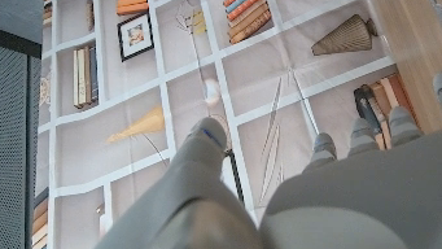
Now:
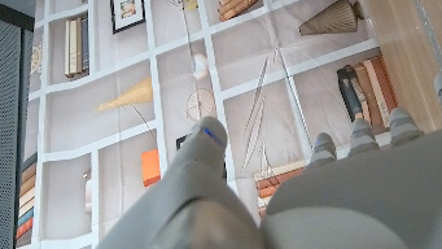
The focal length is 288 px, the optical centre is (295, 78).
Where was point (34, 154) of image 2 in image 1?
[45, 190]
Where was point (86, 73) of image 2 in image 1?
[95, 103]
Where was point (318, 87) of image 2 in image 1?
[334, 109]
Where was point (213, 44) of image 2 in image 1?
[224, 68]
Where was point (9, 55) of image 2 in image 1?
[16, 83]
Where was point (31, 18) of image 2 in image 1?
[37, 45]
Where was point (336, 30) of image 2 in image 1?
[350, 48]
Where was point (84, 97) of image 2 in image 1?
[95, 128]
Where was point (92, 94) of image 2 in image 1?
[103, 124]
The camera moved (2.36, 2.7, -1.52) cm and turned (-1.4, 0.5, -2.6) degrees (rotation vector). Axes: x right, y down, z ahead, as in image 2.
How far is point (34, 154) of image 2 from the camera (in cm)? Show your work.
Match in image 1: (45, 190)
Lens distortion: small, but non-square pixels can throw off triangulation
Depth by eye: about 66.6 cm
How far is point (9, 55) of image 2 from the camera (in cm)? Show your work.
Match in image 1: (16, 83)
Lens distortion: small
Without the rotation = (16, 83) rotated by (1.4, -0.5, 2.6) degrees = (11, 63)
Parallax in y = 63 - 55 = 8 px, too small to triangulate
Depth by eye: about 133.8 cm
